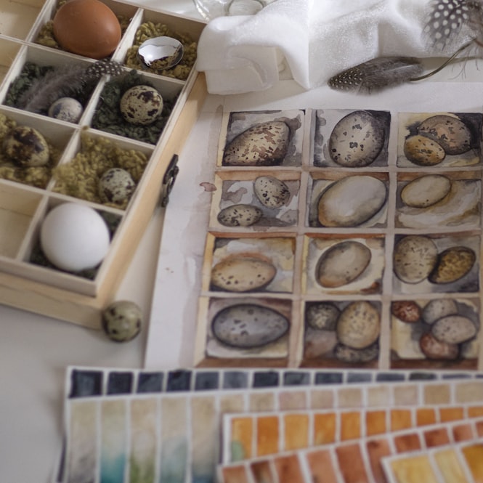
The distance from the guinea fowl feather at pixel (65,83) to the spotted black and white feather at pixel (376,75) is 242 millimetres.
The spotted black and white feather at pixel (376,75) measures 25 millimetres across.
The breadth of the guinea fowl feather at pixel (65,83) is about 24 millimetres.
